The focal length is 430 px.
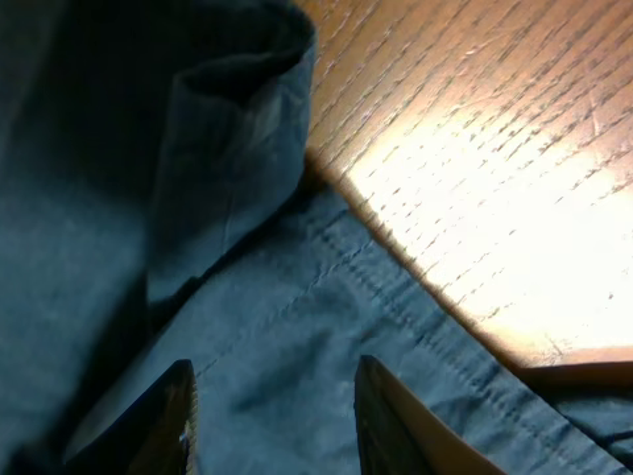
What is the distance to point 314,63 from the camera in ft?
0.359

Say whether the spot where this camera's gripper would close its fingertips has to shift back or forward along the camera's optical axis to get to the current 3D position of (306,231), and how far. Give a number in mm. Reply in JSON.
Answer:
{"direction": "forward", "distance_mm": 37}

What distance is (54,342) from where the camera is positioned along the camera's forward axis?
152 mm

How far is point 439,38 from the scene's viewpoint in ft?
0.354

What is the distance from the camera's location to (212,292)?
139mm

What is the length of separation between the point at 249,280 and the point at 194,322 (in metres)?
0.026

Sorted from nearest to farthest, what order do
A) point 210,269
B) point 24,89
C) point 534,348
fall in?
point 24,89 → point 210,269 → point 534,348

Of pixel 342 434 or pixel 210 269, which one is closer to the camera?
pixel 210 269

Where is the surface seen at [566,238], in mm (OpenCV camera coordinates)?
(75, 0, 136)

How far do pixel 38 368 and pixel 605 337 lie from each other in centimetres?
20.8

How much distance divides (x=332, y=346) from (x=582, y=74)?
0.349 ft

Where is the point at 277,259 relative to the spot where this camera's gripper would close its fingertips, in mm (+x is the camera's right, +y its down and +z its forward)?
(-3, -28, 40)

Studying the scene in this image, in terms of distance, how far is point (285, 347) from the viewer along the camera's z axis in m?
0.151

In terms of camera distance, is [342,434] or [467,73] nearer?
[467,73]

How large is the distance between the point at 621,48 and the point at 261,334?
0.419ft

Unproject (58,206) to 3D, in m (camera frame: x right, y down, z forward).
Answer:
(-0.081, -0.010, 0.127)

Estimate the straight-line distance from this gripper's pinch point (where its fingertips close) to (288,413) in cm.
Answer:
7.6

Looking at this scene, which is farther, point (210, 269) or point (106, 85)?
point (210, 269)

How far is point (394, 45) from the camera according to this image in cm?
10.8

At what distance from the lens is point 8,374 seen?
0.521 feet

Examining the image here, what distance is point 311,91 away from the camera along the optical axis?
0.113 m

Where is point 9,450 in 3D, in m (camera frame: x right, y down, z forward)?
(-0.139, 0.097, 0.180)

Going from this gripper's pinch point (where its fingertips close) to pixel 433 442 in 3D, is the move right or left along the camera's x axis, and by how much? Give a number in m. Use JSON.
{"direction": "right", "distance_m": 0.026}

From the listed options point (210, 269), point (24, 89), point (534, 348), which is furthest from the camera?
point (534, 348)

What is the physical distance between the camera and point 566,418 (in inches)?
6.71

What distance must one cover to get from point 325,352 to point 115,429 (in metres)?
0.098

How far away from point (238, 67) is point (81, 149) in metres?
0.053
